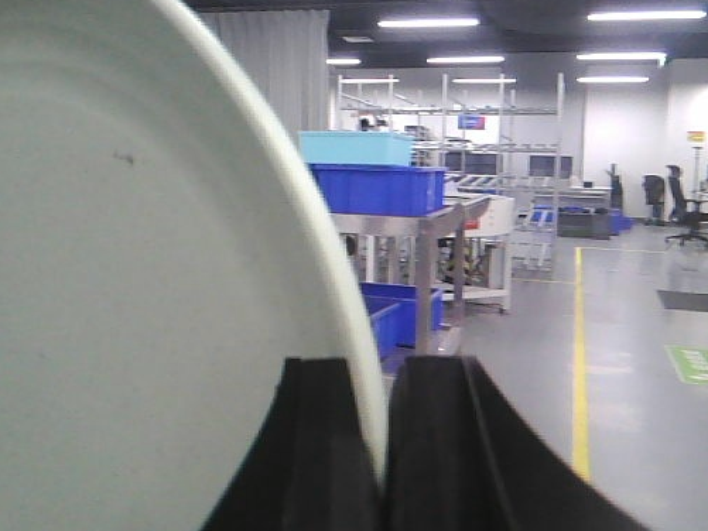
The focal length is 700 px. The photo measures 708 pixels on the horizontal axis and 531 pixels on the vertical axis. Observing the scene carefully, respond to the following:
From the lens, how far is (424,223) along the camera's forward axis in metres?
1.91

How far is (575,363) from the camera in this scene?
3.17 meters

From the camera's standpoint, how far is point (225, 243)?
0.14 m

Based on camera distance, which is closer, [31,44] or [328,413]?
[328,413]

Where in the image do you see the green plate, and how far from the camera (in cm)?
[113,295], 15.9 cm

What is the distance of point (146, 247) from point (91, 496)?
0.06 m

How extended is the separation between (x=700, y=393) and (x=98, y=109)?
3.06 meters

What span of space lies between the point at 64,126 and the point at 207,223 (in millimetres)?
42

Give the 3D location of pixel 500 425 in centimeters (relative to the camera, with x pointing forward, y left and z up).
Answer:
(9.4, -1.9, -2.1)

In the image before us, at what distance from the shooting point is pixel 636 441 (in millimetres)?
2407

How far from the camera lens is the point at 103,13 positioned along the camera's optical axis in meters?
0.14

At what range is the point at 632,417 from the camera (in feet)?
8.50

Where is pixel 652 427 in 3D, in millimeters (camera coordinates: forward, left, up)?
(2506, -1052, -569)

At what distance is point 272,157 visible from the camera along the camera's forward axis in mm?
113

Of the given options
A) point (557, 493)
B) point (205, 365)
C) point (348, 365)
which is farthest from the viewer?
point (205, 365)

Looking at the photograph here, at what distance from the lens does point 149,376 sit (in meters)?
0.16

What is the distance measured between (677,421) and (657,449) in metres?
0.28

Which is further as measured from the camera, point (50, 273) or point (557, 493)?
point (50, 273)
